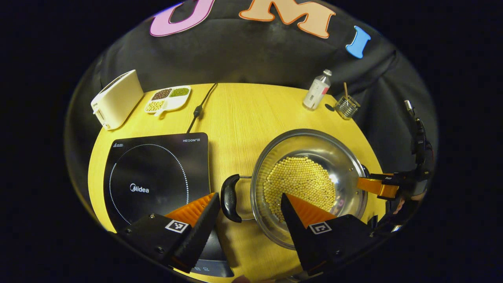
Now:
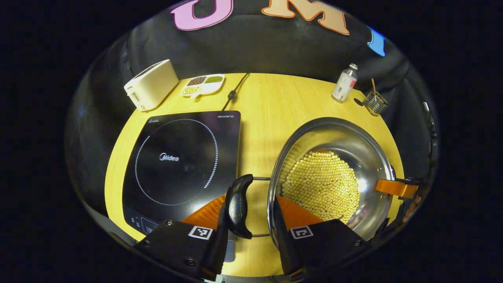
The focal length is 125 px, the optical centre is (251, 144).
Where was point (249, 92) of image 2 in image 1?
[216, 107]
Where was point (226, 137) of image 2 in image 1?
[194, 165]
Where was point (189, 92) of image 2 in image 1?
[153, 108]
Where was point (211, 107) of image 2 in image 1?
[176, 126]
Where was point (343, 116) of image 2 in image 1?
[314, 124]
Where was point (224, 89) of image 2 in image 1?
[190, 104]
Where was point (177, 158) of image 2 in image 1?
[147, 190]
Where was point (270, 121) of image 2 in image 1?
[240, 138]
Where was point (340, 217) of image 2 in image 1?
hidden
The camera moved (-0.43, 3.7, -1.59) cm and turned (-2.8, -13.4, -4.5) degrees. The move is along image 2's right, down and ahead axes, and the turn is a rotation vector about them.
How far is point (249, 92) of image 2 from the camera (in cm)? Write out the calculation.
Same point in image 1: (216, 107)
Lens distortion: too large to triangulate
Estimated depth ~ 37.3 cm
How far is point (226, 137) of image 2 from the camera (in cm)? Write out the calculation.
Same point in image 1: (194, 165)
Lens distortion: too large to triangulate
Estimated depth ~ 21.8 cm
